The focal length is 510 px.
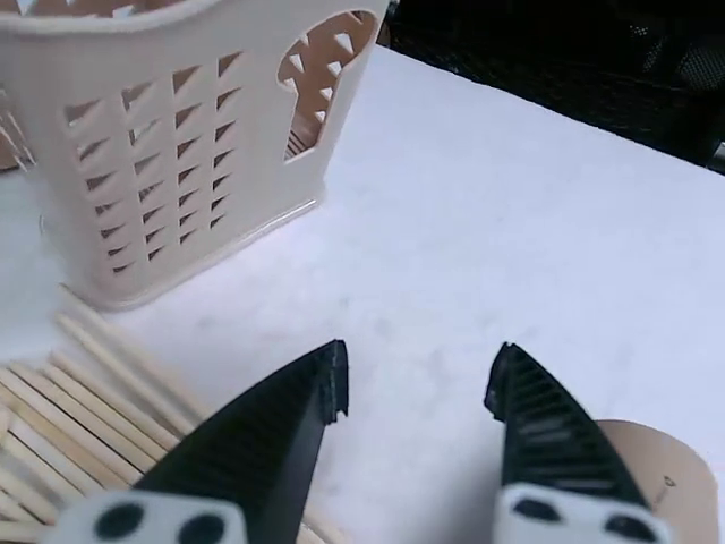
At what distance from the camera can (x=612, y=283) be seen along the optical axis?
0.282 m

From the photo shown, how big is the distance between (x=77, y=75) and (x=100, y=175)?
43mm

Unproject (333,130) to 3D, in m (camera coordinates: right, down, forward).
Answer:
(-0.021, -0.072, 0.262)

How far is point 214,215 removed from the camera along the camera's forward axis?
0.793ft

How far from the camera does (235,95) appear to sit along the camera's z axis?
188 millimetres

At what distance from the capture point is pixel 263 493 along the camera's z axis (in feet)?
0.269

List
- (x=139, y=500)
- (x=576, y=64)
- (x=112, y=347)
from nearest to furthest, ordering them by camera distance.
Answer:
(x=139, y=500), (x=112, y=347), (x=576, y=64)

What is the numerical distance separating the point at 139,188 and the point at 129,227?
0.83 inches

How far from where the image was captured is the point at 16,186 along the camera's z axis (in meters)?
0.299

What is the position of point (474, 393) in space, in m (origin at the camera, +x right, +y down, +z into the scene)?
(0.046, 0.055, 0.233)

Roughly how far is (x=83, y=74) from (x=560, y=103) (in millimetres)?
589

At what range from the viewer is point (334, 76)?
23.8 cm

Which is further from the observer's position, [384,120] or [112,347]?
[384,120]

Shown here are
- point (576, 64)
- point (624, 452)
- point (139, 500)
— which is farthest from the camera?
point (576, 64)

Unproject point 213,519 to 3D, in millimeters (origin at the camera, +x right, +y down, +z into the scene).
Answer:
(-23, 36, 74)

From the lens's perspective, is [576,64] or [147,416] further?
[576,64]

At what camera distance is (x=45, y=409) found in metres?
0.208

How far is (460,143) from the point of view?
0.356 meters

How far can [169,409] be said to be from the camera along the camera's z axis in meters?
0.214

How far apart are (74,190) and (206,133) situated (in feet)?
0.163

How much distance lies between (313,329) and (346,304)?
22 mm

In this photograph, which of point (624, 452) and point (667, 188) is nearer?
point (624, 452)

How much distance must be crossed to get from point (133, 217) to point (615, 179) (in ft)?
0.967
